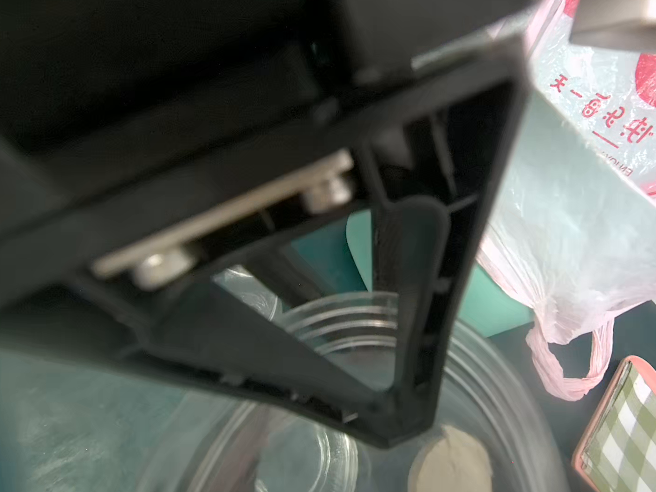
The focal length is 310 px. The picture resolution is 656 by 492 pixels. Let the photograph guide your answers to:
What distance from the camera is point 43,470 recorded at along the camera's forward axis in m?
0.243

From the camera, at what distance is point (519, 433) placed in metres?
0.074

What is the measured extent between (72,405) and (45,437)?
20mm

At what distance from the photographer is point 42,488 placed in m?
0.239

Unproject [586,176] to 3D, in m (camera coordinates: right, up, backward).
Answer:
(0.105, 0.026, -0.113)

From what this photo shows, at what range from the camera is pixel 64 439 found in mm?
252

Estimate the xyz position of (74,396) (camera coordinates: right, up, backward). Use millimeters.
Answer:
(-184, -102, -263)

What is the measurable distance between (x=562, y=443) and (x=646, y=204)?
1.121 ft

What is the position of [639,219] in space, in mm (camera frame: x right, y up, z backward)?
(122, 9, -106)

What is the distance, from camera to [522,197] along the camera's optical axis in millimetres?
137

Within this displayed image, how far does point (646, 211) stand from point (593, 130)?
19.8 cm

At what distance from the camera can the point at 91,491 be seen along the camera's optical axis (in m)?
0.243

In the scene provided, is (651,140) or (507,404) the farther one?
(651,140)

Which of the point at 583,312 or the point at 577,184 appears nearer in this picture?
the point at 577,184

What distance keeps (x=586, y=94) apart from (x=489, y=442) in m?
0.301

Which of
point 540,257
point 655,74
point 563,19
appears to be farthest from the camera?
point 563,19

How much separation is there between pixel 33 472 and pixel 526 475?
0.306 meters

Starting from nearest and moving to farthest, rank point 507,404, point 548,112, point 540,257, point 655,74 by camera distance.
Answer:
point 507,404, point 548,112, point 540,257, point 655,74

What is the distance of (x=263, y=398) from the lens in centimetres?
6.7

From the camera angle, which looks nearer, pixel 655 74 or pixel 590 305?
pixel 590 305

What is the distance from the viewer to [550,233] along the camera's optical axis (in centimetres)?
13.6

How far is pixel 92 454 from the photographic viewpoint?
251 millimetres

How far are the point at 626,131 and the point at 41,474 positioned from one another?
0.491 metres
